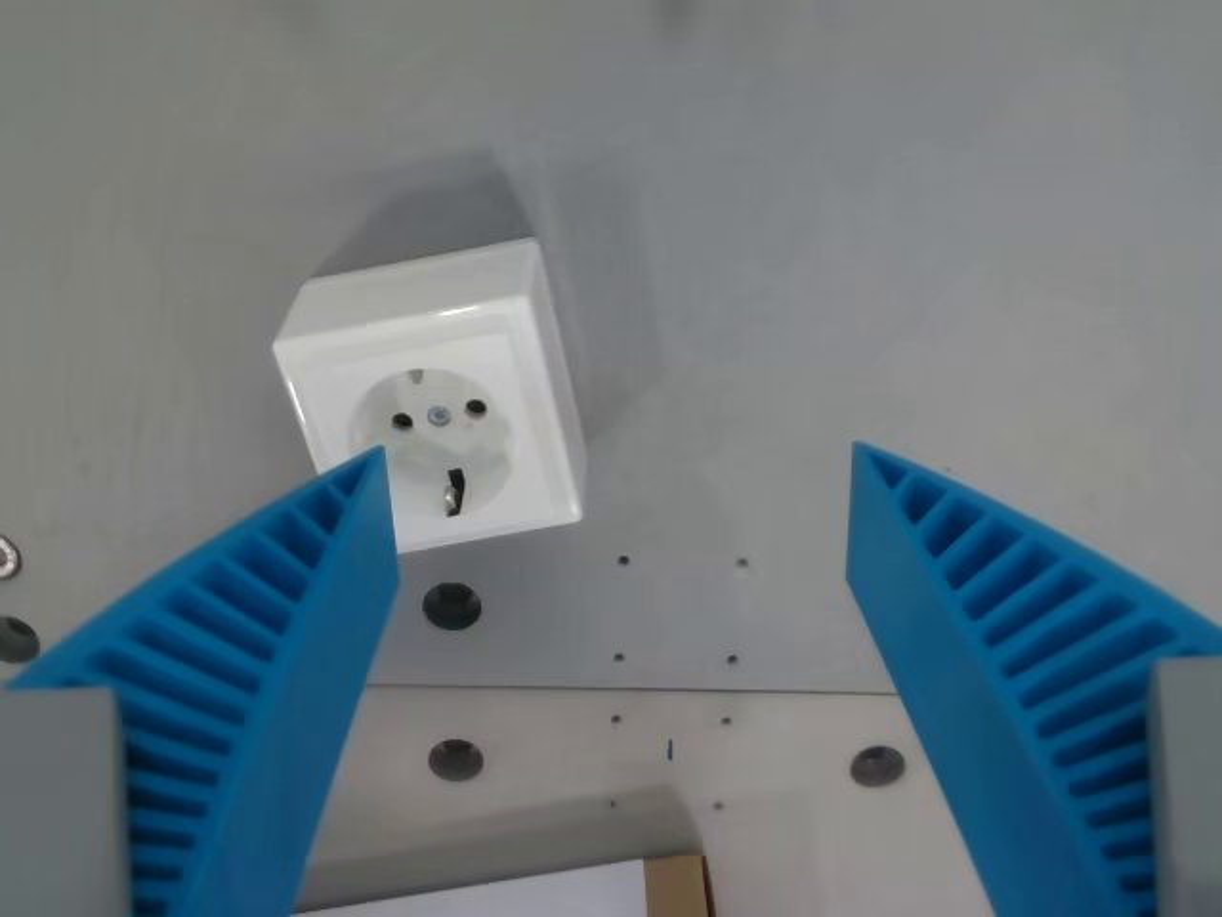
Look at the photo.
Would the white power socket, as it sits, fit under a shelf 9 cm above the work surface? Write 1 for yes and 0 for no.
1
